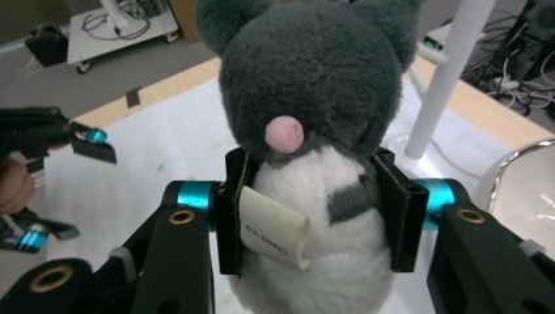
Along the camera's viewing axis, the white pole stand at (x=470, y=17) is 18.9 centimetres out.
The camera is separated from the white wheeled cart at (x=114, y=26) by 176.6 centimetres.
